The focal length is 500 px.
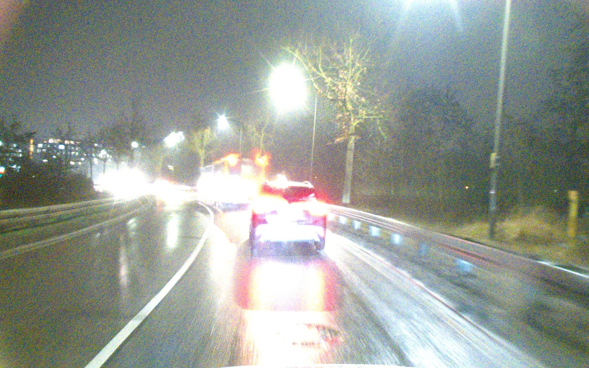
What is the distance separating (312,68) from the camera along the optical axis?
19.6 metres

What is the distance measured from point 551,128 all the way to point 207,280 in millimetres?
24425

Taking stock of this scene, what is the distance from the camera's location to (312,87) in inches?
784

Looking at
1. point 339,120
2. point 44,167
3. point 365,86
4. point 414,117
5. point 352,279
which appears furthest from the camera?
point 44,167

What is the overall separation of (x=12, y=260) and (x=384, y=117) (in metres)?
14.6

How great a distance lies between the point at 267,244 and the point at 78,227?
7421 mm

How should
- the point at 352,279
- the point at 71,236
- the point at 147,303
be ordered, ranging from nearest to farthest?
the point at 147,303 → the point at 352,279 → the point at 71,236

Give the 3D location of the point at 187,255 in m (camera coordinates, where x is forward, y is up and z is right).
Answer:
(10.38, -1.43, -2.23)

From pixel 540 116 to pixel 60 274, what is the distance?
25.5m

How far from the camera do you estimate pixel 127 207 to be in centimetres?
2585

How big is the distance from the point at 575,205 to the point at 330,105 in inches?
492

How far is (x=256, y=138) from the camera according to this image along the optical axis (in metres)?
43.6

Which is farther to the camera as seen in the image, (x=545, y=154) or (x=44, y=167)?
(x=44, y=167)

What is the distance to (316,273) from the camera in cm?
851

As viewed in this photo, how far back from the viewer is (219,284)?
24.8 ft

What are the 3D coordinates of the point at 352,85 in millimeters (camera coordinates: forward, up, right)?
(19125, 3642, 2256)

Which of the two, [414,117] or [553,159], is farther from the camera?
[414,117]

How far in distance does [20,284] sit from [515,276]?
6834 mm

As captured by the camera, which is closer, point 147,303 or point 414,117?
point 147,303

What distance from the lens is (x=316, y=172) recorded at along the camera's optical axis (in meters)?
10.6

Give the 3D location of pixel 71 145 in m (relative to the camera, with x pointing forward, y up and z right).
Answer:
(50.53, 3.71, -22.56)

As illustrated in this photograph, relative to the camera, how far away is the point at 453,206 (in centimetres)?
2511

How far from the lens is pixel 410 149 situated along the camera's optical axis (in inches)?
1250
